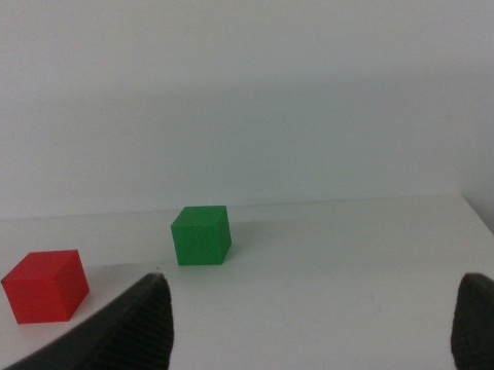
If this photo were flipped top-to-bottom, which side of the green cube @ column 200, row 226 would the red cube @ column 44, row 284 be on: left or right? Answer: Left
Suppose the red cube @ column 44, row 284 got nudged directly away from the green cube @ column 200, row 226. Would it move to the right or left in the image? Answer: Left
